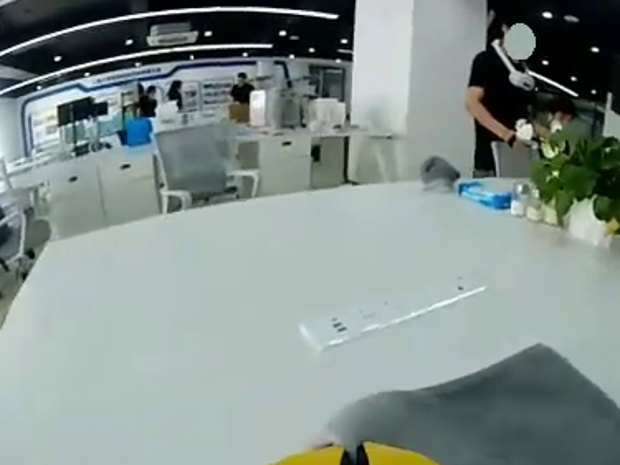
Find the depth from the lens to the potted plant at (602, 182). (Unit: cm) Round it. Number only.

58

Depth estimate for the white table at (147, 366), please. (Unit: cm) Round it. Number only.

34

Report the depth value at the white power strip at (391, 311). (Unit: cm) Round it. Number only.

43

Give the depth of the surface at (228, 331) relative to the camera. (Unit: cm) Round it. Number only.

40

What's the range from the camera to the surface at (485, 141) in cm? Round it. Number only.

153

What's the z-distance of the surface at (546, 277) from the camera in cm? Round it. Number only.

51

